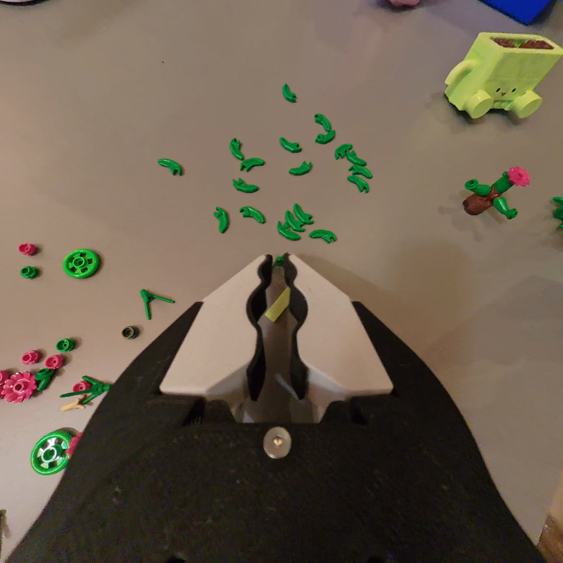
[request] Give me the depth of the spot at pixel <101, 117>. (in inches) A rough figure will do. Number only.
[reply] 7
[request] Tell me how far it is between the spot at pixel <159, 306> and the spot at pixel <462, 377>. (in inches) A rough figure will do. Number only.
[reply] 8
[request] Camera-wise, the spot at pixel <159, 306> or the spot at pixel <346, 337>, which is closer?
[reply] spot at pixel <346, 337>
